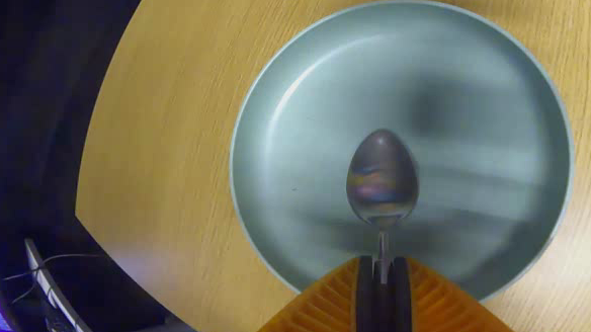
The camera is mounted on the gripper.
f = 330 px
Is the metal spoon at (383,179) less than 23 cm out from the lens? yep
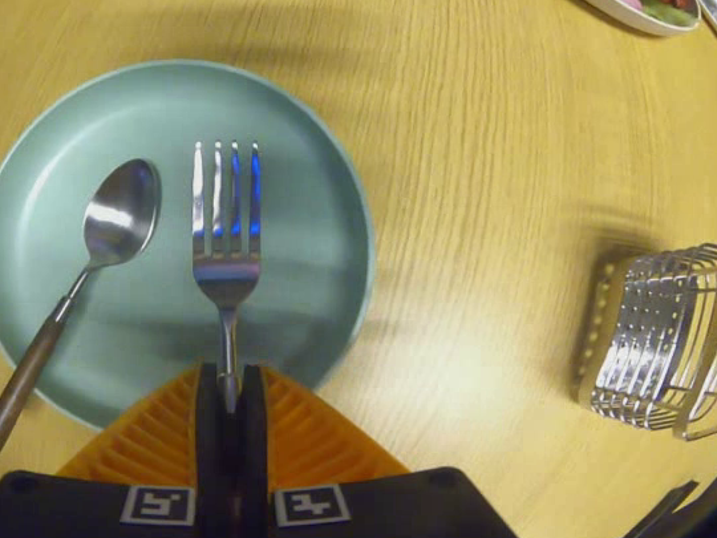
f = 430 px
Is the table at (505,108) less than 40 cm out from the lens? yep
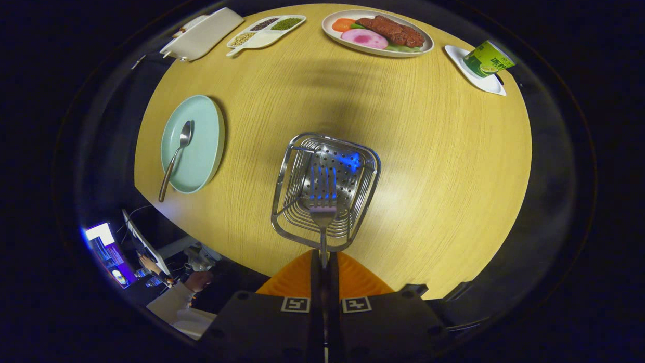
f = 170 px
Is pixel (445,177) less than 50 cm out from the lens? yep
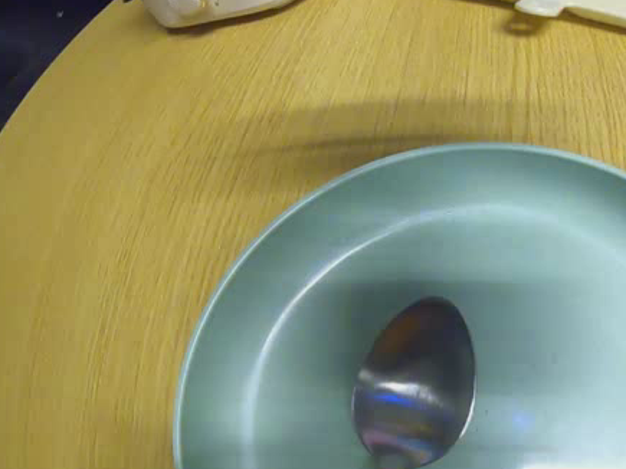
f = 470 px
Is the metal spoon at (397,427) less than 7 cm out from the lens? nope
